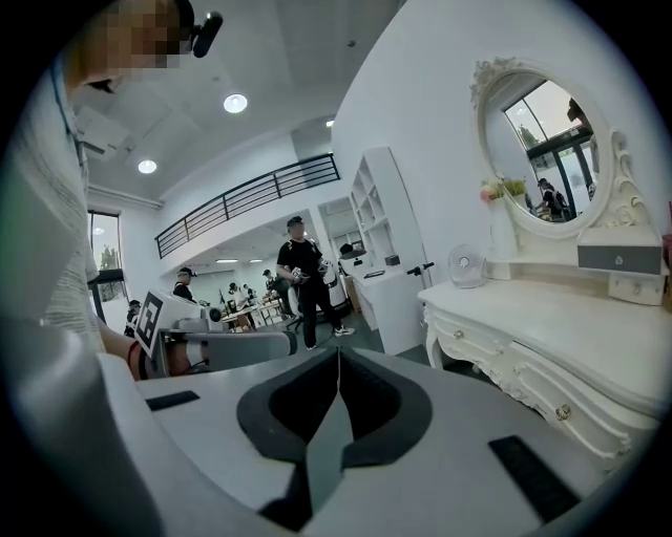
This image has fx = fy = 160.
How far away does the closed drawer near x=466, y=341 sit from the point where this was shot? No need to be exact. Spell it out.
Forty-four centimetres.
How far away does the point at x=448, y=368 sit from the point where this was shot? No need to be exact. Spell it out.
Ninety-two centimetres.
How far away does the point at x=363, y=178 sit from the point where this was shot? No need to be exact. Spell it out.
One hundred fifty-one centimetres.
How far away does the point at x=236, y=278 sit from the point where this was shot? No need to be exact. Spell it out.
Four hundred fifty-four centimetres.
How far away does the point at x=282, y=213 sit from the point where this was shot? No need to be exact. Spell it out.
Three hundred sixty-one centimetres.
How far away does the point at x=448, y=214 sit from the point where this was shot? No need to be exact. Spell it out.
Eighty-seven centimetres.
distance the closed drawer near x=466, y=341 and the point at x=448, y=368
No need to be exact. Spell it out.
Seventy-eight centimetres.
Please give distance of the point at x=236, y=278 from the point at x=448, y=214. No need to be exact. Spell it out.
Five hundred forty-five centimetres.
